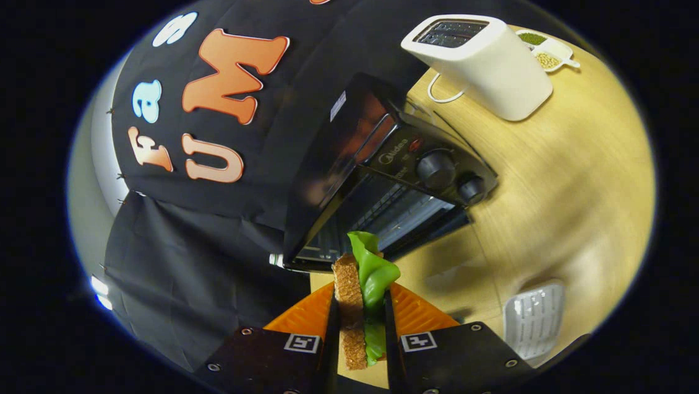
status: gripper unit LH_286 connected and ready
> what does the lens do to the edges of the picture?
it's a fisheye-style view, so the scene looks curved and the corners go black.
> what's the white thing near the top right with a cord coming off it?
it looks like a white toaster.
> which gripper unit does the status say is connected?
the connected gripper unit is LH_286.
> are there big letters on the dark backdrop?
yes, there are
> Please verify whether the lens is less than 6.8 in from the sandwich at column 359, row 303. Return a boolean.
True
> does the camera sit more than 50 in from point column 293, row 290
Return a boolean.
False
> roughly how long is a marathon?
about 42 kilometres
